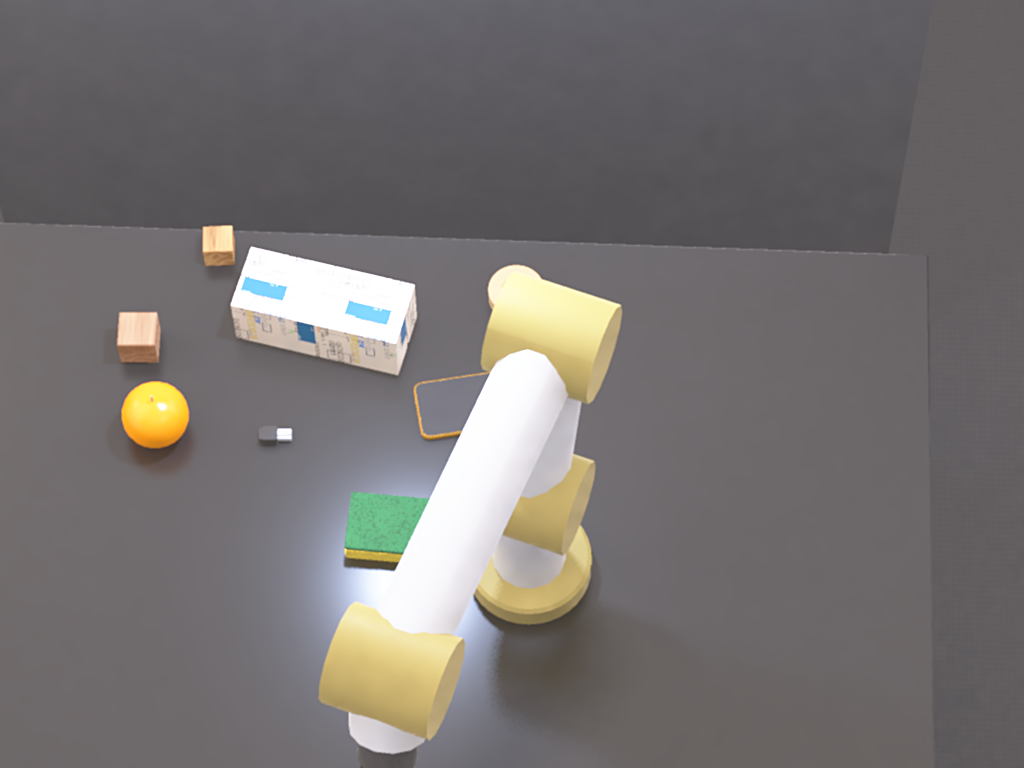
[request] What distance is there between the cube at pixel 138,337 and the box at pixel 324,311?
[reply] 21 cm
[request] Is the plug at pixel 273,435 more than 1000 cm from where the picture was taken?
[reply] no
[request] What's the camera depth reading for the spot at 103,258?
[reply] 393 cm
[request] Say the depth of the spot at 159,436.
[reply] 377 cm
[request] 600 cm: is the box at pixel 324,311 farther than that from the camera?
[reply] no
[request] closer one? the spot at 416,182 / the cube at pixel 138,337
[reply] the cube at pixel 138,337
[request] Quick one: depth of the spot at 412,285?
[reply] 382 cm
